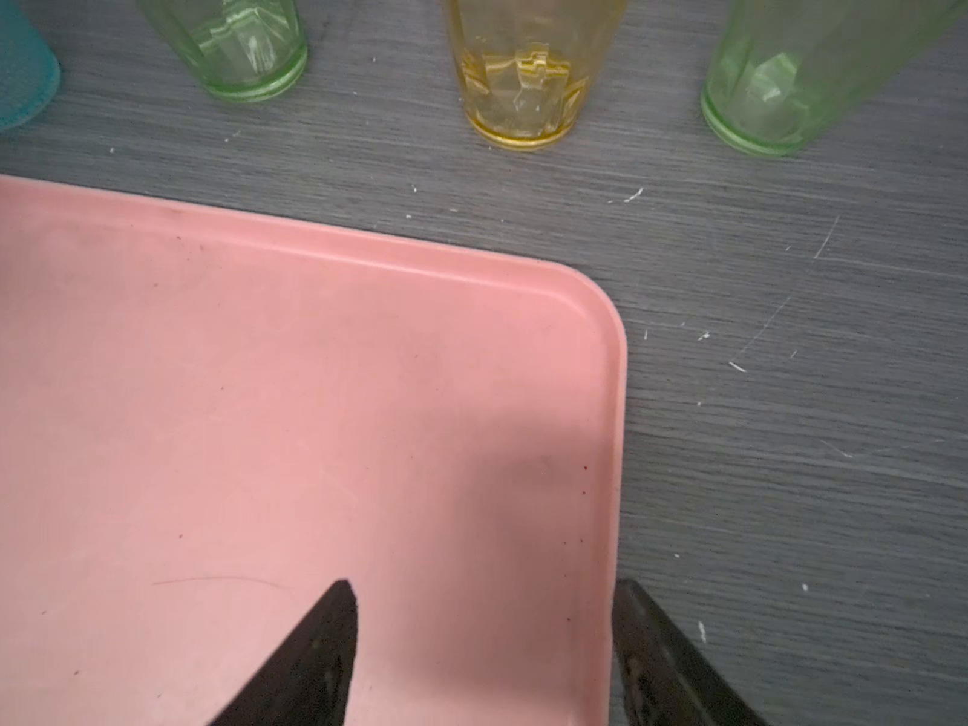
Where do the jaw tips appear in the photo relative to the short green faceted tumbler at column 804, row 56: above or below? Below.
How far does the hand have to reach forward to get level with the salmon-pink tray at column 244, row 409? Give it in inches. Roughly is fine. 3 in.
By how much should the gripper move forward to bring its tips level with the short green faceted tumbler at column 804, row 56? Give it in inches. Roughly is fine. 5 in.
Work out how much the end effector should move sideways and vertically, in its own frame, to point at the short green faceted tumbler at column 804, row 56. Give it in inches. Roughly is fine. Right 5 in, up 5 in.
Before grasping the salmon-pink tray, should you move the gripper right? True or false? False.
